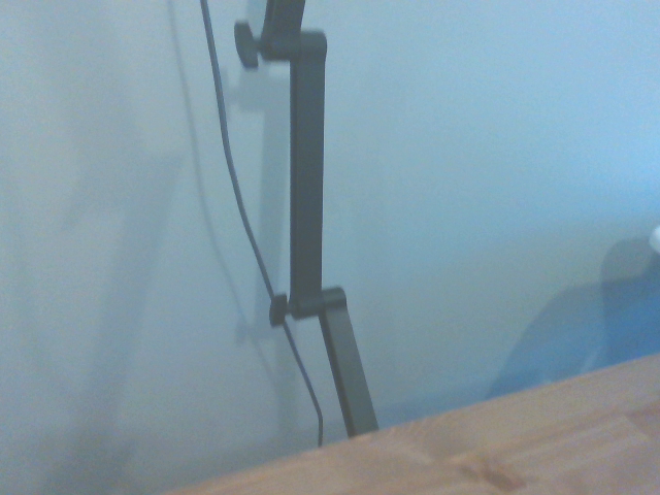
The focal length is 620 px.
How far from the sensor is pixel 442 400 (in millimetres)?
1028

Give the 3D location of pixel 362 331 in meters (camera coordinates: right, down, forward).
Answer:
(0.050, 0.107, 0.874)

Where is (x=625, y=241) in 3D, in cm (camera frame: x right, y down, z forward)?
(48.4, -2.2, 102.1)

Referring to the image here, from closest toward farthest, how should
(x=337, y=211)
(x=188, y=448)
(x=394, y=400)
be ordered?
1. (x=337, y=211)
2. (x=188, y=448)
3. (x=394, y=400)

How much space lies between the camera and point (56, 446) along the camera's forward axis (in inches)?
29.46

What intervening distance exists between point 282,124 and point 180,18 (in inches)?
5.86

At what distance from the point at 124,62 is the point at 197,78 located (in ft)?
0.222

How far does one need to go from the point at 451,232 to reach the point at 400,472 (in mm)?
432

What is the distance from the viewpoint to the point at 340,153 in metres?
0.709

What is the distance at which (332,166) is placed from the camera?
71.4cm

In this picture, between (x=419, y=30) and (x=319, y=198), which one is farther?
(x=419, y=30)

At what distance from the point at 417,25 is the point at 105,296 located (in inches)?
17.39

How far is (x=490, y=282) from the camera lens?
93.1cm

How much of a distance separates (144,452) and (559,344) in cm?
70.5

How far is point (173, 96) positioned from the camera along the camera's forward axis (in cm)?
59.6

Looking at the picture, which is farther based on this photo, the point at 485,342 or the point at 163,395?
the point at 485,342

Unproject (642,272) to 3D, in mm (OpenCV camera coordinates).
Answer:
(548, 30, 1092)

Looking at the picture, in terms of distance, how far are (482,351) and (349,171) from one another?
1.438 feet

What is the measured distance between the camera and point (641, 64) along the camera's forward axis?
834mm

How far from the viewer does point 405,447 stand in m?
0.503

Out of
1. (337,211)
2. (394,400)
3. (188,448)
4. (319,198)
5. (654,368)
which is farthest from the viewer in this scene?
(394,400)

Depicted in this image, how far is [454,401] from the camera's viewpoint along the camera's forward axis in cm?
104.2

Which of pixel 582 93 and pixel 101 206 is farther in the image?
pixel 582 93
